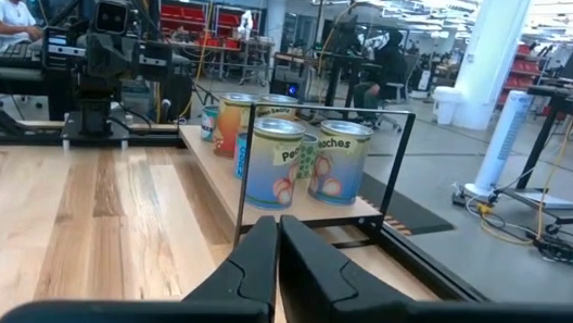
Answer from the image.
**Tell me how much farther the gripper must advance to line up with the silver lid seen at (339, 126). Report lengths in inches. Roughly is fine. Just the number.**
14

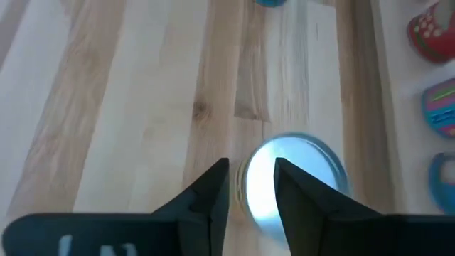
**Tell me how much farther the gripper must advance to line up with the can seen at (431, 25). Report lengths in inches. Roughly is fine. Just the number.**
7

